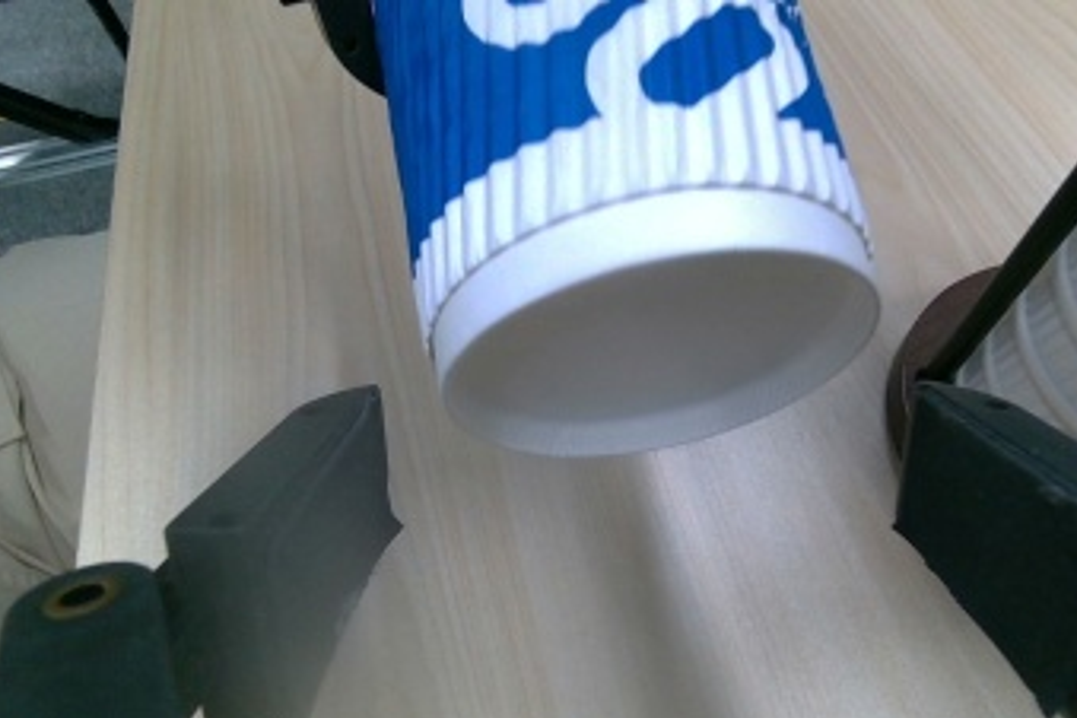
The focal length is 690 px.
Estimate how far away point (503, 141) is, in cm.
7.1
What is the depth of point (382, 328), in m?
0.205
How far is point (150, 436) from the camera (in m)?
0.188
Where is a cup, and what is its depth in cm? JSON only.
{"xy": [643, 262], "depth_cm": 6.4}
